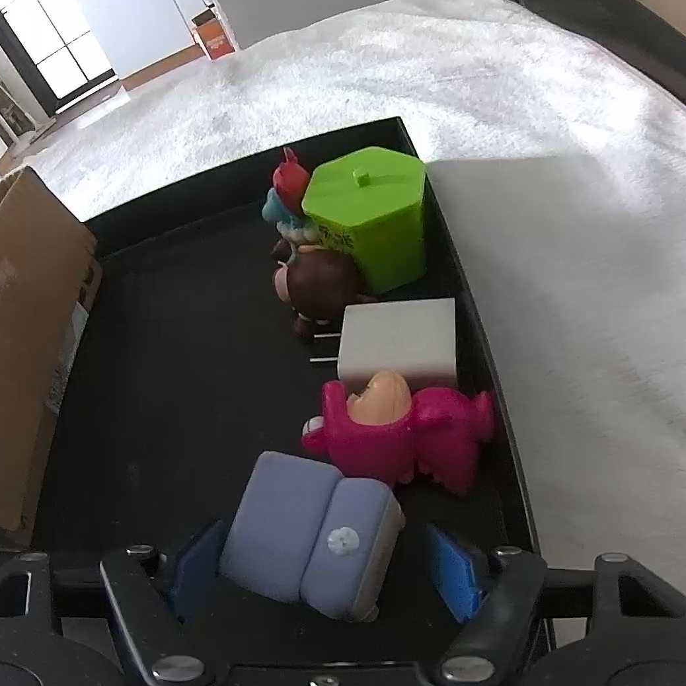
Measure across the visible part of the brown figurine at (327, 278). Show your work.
True span ≈ 3.3 cm
Opposite edges: (287, 303), (354, 262)
Span in the image = √((354 − 287)² + (303 − 262)²) = 79 px
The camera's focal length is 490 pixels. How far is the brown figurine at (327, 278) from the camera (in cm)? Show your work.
Distance = focal length × true span / span in the image = 490 × 3.3 / 79 = 20.5 cm
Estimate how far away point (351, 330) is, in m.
0.190
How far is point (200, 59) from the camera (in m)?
2.052
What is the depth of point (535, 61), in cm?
30.2
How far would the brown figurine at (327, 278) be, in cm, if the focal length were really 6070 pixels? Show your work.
Distance = focal length × true span / span in the image = 6070 × 3.3 / 79 = 253.6 cm
